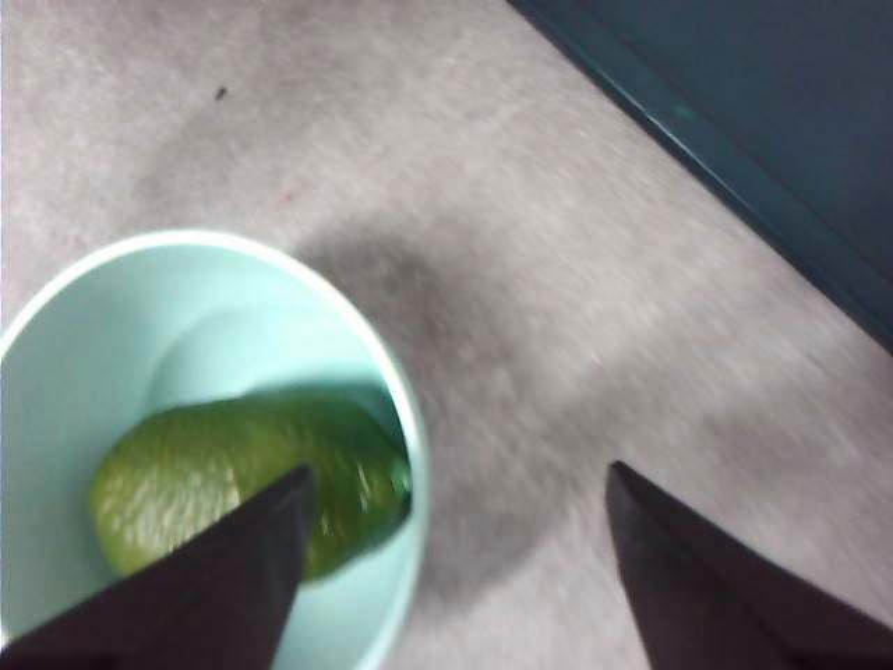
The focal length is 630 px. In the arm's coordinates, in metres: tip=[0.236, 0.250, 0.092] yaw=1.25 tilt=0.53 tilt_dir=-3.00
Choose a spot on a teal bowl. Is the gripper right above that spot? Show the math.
Teal bowl: at (182, 317)
Going straight down, the gripper lands at: (513, 455)
Error right in the image ~ -0.091 m
Error up in the image ~ 0.038 m
Image right, in the arm's axes = (cos(yaw), sin(yaw)) = (cos(1.25), sin(1.25)) = (0.315, 0.949)
Image up, in the arm's axes = (-sin(yaw), cos(yaw)) = (-0.949, 0.315)
Move = error right * image right + error up * image up = -0.091 * (0.315, 0.949) + 0.038 * (-0.949, 0.315) = (-0.065, -0.074) m
Target = tip + move = (0.236, 0.250) + (-0.065, -0.074) = (0.171, 0.176) m
Length of the move = sqrt((-0.065)**2 + (-0.074)**2) = 0.098 m
Lined up (within 0.02 m)? 0.098 >= 0.02, so no
